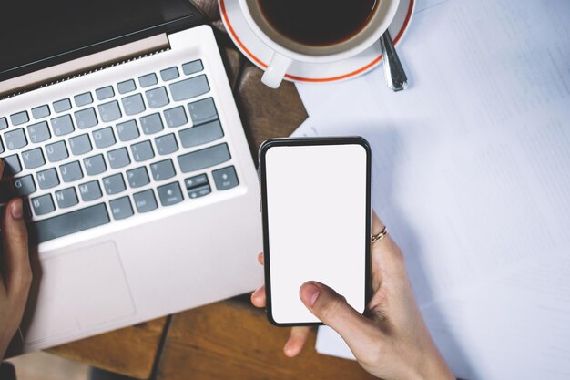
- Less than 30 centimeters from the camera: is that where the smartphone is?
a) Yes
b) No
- b) No
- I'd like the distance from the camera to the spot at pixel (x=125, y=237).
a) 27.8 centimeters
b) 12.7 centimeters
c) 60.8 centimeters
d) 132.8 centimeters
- c) 60.8 centimeters
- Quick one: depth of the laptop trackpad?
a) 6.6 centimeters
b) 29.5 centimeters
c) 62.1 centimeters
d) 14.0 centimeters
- c) 62.1 centimeters
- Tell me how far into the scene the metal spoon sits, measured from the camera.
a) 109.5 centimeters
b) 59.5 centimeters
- b) 59.5 centimeters
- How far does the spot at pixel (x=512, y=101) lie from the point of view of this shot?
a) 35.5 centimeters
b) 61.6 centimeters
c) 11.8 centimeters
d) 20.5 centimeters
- b) 61.6 centimeters
